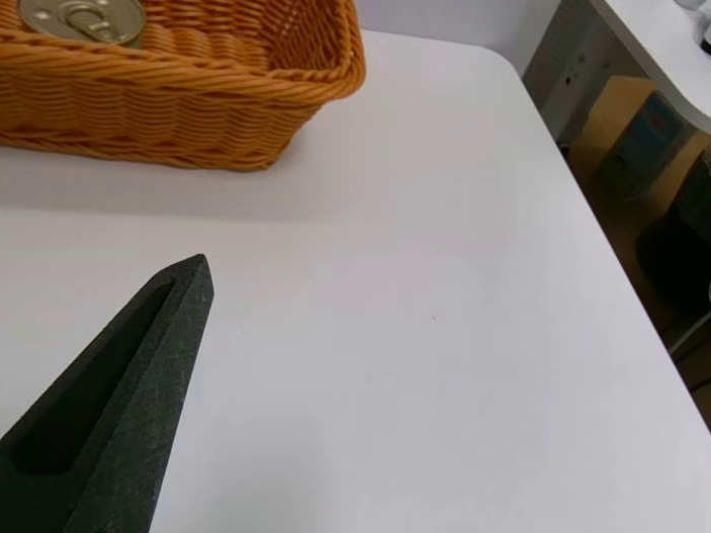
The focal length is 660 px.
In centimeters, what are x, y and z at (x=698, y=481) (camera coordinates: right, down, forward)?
(18.5, 11.6, 33.4)

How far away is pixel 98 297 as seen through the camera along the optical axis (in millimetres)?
327

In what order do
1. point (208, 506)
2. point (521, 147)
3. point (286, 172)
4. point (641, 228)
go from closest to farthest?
1. point (208, 506)
2. point (286, 172)
3. point (521, 147)
4. point (641, 228)

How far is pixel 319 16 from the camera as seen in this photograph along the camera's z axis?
1.328ft

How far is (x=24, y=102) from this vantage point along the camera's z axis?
0.340 meters

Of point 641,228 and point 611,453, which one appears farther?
point 641,228

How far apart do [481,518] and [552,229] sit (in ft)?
0.724

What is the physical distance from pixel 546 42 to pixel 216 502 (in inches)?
34.29

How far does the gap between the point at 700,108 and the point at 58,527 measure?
2.228ft

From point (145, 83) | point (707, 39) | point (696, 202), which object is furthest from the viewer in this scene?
point (696, 202)

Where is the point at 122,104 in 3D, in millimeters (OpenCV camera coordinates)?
(-116, -81, 343)

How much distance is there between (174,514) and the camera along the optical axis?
10.54 inches

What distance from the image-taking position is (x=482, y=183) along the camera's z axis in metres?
0.459

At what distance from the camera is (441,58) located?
1.822ft

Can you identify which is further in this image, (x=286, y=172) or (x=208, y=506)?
(x=286, y=172)

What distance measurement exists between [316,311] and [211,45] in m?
0.215

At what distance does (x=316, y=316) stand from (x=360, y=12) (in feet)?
0.984

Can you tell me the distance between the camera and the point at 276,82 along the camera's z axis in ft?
1.057

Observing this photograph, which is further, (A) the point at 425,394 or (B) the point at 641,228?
(B) the point at 641,228

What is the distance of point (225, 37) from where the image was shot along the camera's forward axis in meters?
0.467

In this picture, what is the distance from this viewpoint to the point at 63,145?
37.5cm

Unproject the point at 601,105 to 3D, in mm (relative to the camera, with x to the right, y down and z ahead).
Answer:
(764, -498, 2011)

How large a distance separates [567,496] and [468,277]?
0.460 ft
